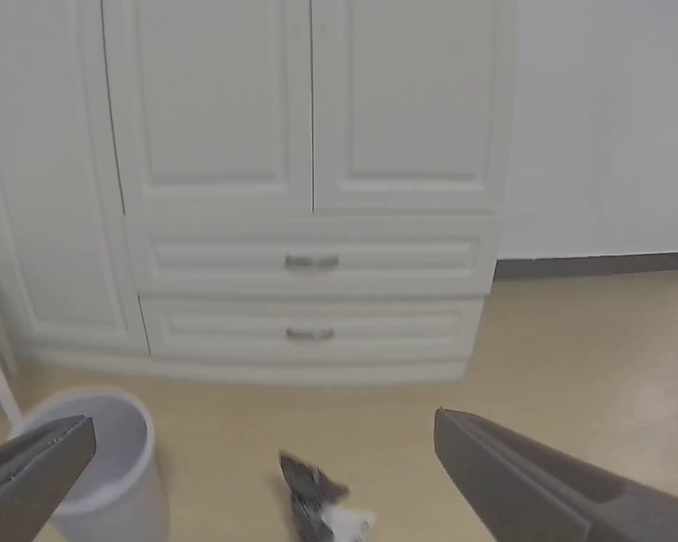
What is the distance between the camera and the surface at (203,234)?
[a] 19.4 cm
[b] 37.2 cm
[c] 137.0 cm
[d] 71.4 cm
d

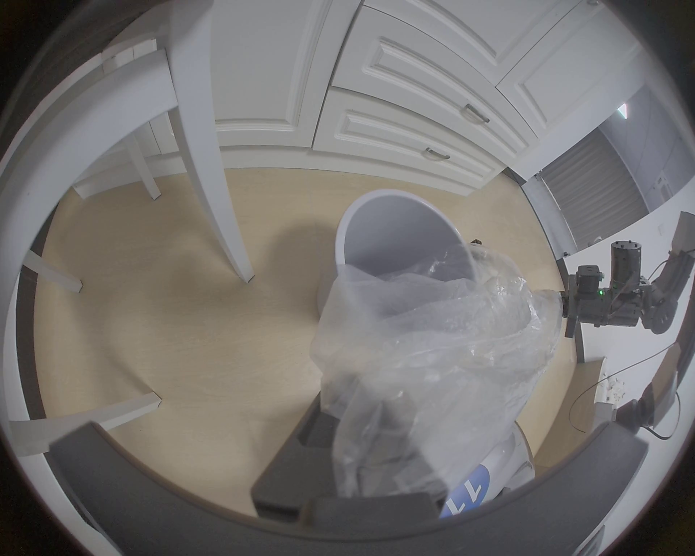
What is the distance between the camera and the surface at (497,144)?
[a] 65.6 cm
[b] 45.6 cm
b

